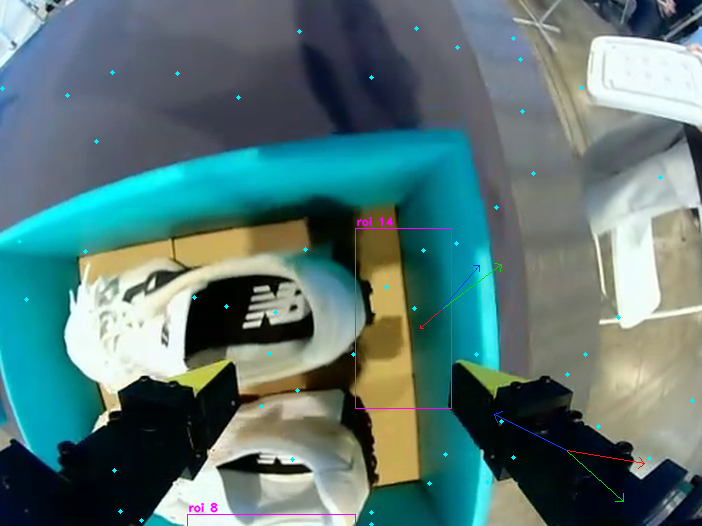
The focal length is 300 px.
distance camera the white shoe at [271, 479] Around 20.1 cm.
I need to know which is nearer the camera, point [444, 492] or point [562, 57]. Pretty sure it's point [444, 492].
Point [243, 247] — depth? Somewhere near 25.1 cm.
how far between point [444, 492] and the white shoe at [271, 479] Around 14.3 cm, point to point.
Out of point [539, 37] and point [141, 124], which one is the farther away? Farther: point [539, 37]
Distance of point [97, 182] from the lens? 24.6 cm, roughly.
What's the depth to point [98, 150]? I'd say 24.6 cm.
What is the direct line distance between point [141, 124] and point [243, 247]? approx 20.2 cm
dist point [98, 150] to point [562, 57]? 213.6 cm
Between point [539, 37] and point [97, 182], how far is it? Best guess: 210.2 cm.
